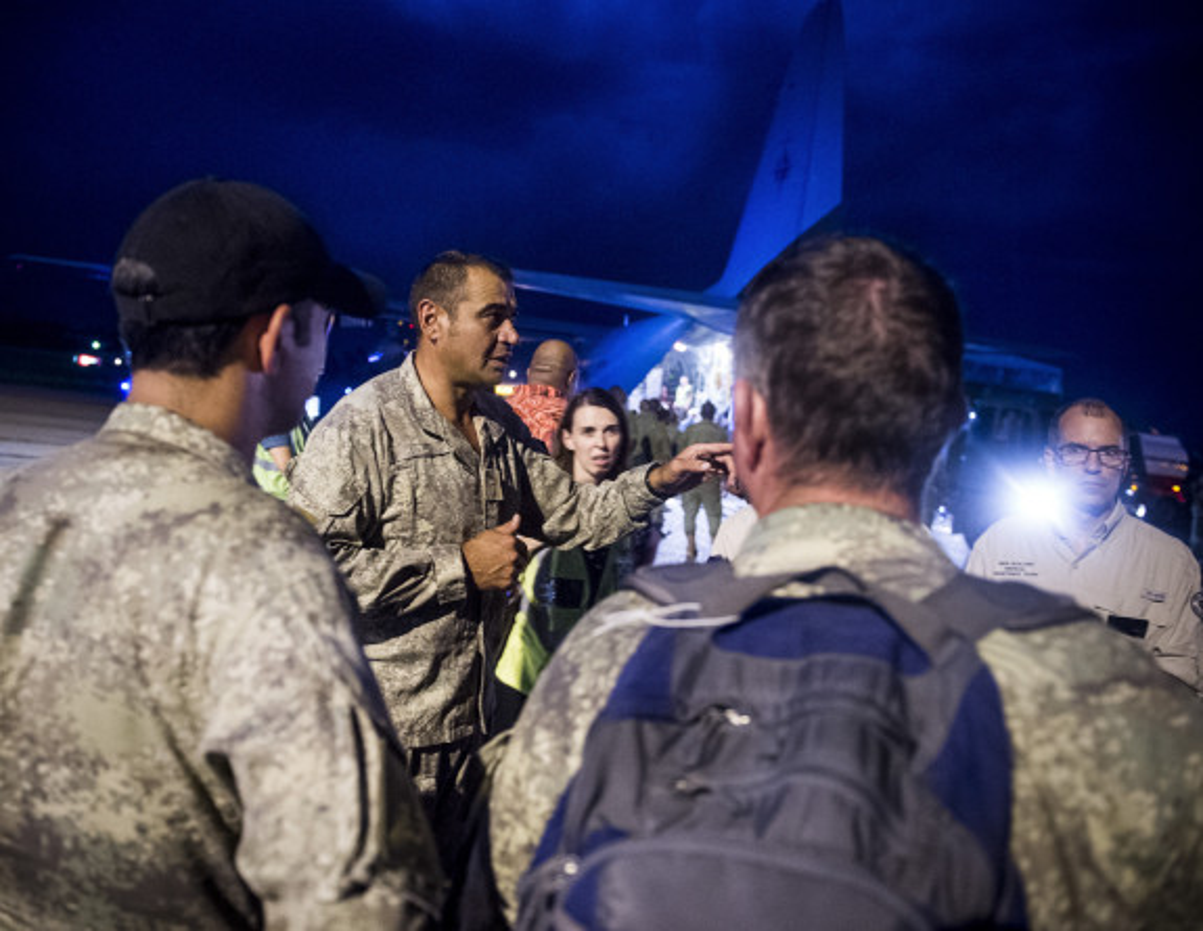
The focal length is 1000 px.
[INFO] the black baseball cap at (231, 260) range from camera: 0.97 m
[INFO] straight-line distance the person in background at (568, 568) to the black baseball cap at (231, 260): 1.32 m
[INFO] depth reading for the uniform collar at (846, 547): 0.87 m
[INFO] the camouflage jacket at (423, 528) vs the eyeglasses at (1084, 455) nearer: The camouflage jacket
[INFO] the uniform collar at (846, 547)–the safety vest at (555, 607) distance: 1.30 m
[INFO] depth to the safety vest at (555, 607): 2.11 m
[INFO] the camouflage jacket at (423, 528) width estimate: 0.52 m
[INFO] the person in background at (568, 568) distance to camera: 2.18 m
